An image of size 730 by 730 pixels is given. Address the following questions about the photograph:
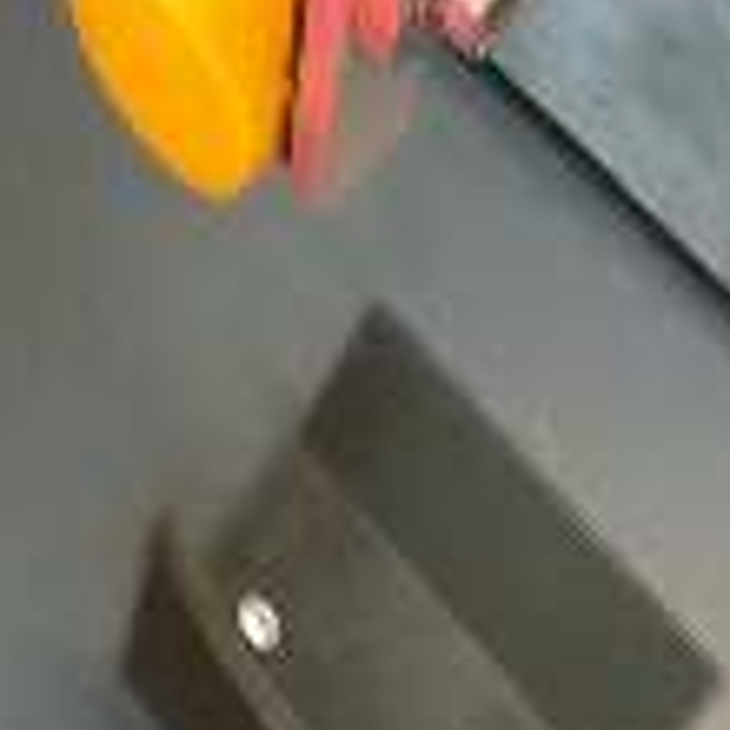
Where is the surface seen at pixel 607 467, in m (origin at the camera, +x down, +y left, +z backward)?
(0.024, -0.077, -0.362)

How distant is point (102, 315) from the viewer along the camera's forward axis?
1.076ft

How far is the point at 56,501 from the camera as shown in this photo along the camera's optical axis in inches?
11.80

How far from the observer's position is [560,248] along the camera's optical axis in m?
0.395

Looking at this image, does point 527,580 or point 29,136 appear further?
point 29,136

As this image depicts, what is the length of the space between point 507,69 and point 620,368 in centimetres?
9.5

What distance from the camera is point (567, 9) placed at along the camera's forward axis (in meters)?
0.403

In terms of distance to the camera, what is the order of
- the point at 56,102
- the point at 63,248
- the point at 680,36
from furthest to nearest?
the point at 680,36 > the point at 56,102 > the point at 63,248

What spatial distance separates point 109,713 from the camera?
0.282 metres

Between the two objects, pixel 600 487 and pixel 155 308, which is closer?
pixel 155 308

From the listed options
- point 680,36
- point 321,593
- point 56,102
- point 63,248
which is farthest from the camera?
point 680,36

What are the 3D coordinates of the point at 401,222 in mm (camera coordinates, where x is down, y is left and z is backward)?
(-38, -12, -378)

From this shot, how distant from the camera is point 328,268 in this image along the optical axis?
0.361 metres

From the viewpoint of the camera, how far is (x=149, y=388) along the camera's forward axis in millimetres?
323

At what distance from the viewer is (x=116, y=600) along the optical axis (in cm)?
29.4

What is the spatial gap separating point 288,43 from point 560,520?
0.183 metres

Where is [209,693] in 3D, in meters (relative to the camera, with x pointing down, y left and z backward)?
(0.058, 0.037, -0.249)

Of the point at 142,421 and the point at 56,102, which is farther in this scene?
the point at 56,102

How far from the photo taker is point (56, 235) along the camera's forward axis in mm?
334

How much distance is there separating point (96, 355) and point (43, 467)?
3.4cm

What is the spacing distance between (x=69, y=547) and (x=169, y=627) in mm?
64

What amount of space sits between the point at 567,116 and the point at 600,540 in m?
0.145

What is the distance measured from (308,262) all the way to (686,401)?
0.440 ft
